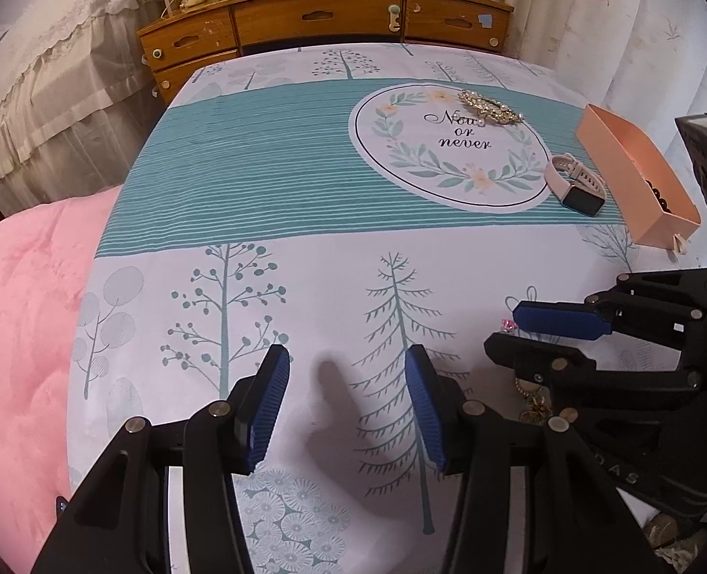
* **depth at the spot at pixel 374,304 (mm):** 166
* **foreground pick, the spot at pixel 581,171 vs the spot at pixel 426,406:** spot at pixel 426,406
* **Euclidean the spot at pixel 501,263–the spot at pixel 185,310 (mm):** 204
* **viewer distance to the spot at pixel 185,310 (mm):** 165
